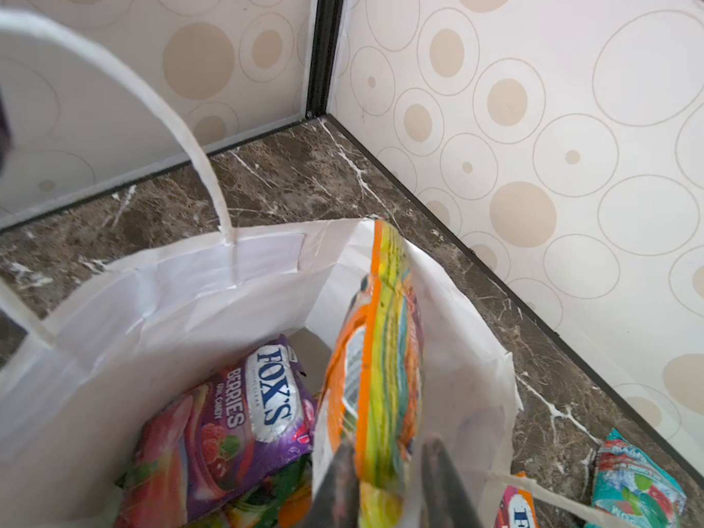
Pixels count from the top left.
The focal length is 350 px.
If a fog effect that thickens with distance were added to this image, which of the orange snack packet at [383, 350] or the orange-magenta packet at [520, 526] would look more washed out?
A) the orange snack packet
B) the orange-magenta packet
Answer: B) the orange-magenta packet
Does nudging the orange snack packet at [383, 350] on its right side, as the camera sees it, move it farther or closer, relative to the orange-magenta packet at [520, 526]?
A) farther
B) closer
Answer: A) farther
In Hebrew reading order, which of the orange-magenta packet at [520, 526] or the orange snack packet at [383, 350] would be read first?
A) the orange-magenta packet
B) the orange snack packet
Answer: A) the orange-magenta packet
